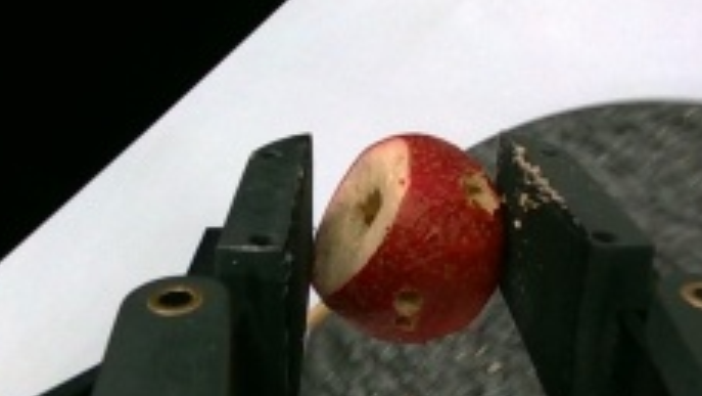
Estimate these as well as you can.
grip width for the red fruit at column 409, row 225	2.6 centimeters
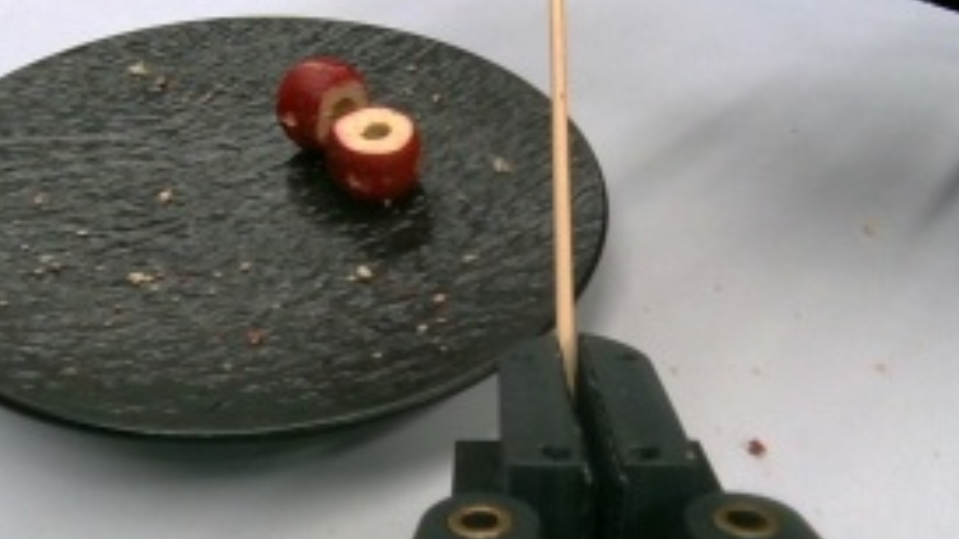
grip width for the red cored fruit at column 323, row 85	2.1 centimeters
